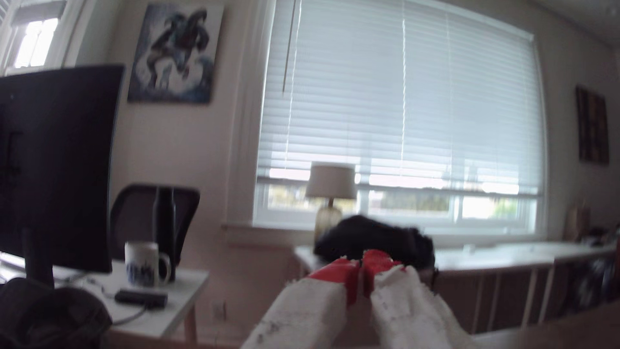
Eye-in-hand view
(1) I'm trying to tell which is farther from the camera, the surface at 577,33 or the surface at 310,90.
a) the surface at 577,33
b) the surface at 310,90
Solution: a
(2) I'm trying to tell which is farther from the camera, the surface at 256,68 or the surface at 514,31.
a) the surface at 514,31
b) the surface at 256,68
Solution: a
(3) From the camera's point of view, is the surface at 356,130 more than 0.7 metres away?
a) Yes
b) No
Solution: a
